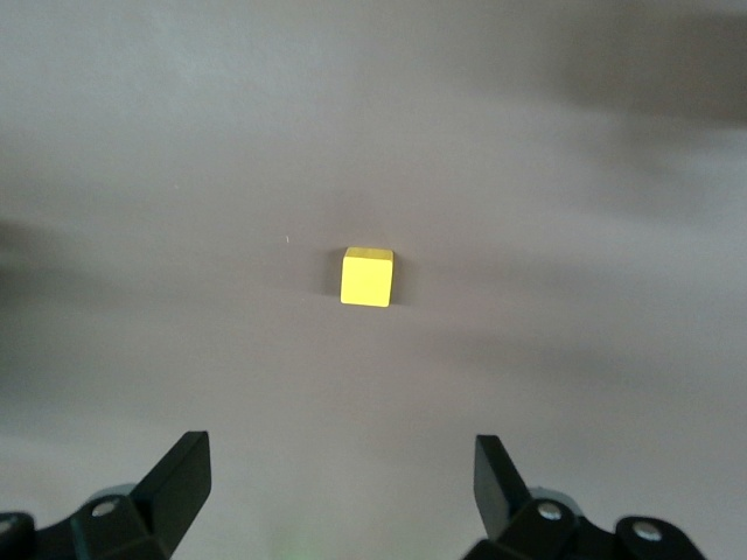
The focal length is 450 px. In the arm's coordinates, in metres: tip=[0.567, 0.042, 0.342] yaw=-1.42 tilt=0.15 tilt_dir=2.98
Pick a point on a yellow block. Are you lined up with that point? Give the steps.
Yellow block: at (367, 267)
Going straight down, the gripper lands at: (375, 266)
Error right in the picture ≈ -0.008 m
Error up in the picture ≈ -0.002 m
Picture right, in the arm's axes = (cos(yaw), sin(yaw)) = (cos(-1.42), sin(-1.42)) = (0.150, -0.989)
Picture up, in the arm's axes = (-sin(yaw), cos(yaw)) = (0.989, 0.150)
Move = error right × picture right + error up × picture up = -0.008 × (0.150, -0.989) + (-0.002) × (0.989, 0.150) = (-0.003, 0.008) m
Goal = tip + move = (0.567, 0.042) + (-0.003, 0.008) = (0.564, 0.050) m
Distance to move = √((-0.003)² + 0.008²) = 0.009 m
Lined up (within 0.02 m)? 0.009 < 0.02, so yes
